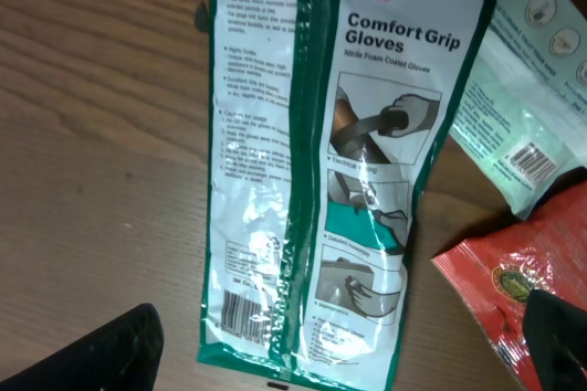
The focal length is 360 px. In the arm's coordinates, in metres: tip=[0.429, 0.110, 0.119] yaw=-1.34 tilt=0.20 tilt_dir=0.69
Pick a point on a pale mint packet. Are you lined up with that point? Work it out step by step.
Pale mint packet: at (536, 99)
Spot straight below the gripper: (351, 217)
Error right in the image ~ 0.087 m
Error up in the image ~ 0.061 m
Image right, in the arm's axes = (cos(yaw), sin(yaw)) = (cos(-1.34), sin(-1.34)) = (0.229, -0.973)
Image up, in the arm's axes = (-sin(yaw), cos(yaw)) = (0.973, 0.229)
Move = error right * image right + error up * image up = 0.087 * (0.229, -0.973) + 0.061 * (0.973, 0.229) = (0.079, -0.071) m
Target = tip + move = (0.429, 0.110) + (0.079, -0.071) = (0.508, 0.039) m
Length of the move = sqrt(0.079**2 + (-0.071)**2) = 0.106 m
Lined up (within 0.02 m)? 0.106 >= 0.02, so no
